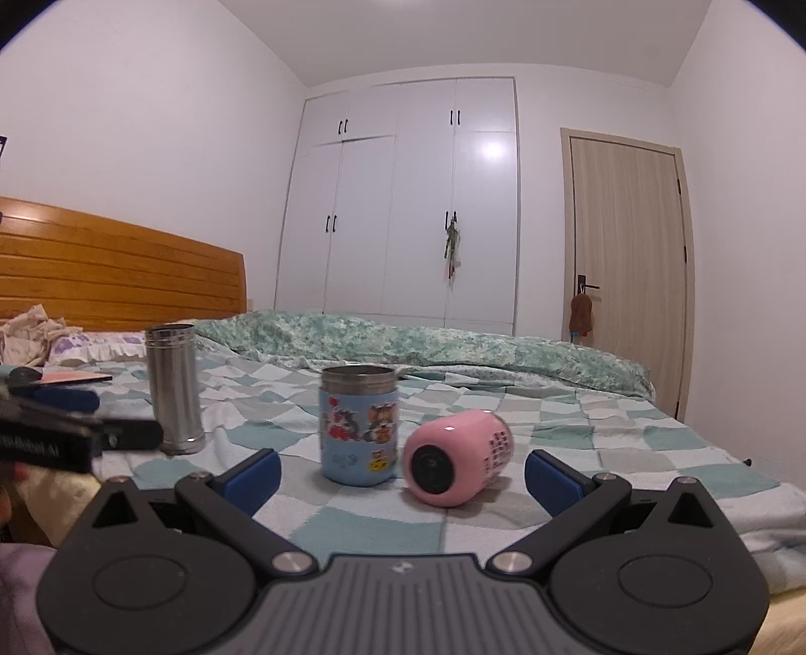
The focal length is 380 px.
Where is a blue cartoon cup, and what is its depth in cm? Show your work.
Position in the image: (359, 426)
Edge pixels: (319, 425), (397, 425)
Size in the image = 397 - 319 = 78 px
True size ≈ 8.0 cm
Distance = focal length · true size / size in the image = 380 · 8.0 / 78 = 39.0 cm
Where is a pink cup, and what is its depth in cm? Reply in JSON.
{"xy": [456, 456], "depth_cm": 31.5}
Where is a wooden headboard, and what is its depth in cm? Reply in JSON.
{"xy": [116, 272], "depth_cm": 131.1}
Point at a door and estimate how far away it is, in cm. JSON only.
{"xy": [629, 262], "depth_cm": 202.8}
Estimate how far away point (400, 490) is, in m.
0.357
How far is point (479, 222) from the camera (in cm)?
229.3
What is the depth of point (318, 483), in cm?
35.4
